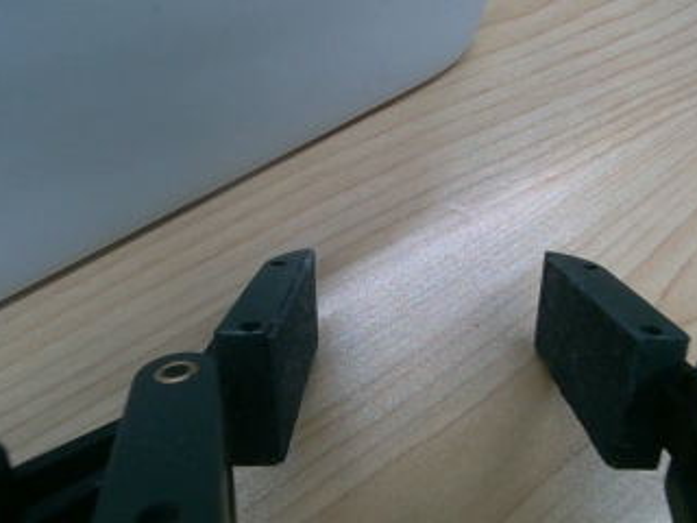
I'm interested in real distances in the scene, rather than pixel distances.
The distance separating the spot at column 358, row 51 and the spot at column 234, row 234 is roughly 6cm.
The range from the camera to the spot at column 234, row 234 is 12cm.
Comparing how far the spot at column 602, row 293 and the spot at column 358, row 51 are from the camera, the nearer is the spot at column 602, row 293.
